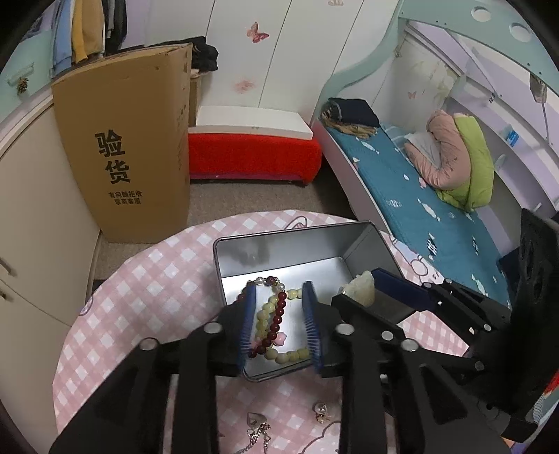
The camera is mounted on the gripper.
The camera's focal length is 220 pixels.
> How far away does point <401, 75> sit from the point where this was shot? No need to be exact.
1084 millimetres
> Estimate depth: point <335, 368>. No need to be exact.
65 millimetres
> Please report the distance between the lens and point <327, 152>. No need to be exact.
1213 millimetres
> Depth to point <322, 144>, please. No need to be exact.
1254 millimetres
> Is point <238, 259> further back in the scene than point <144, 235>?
No
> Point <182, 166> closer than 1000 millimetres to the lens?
Yes
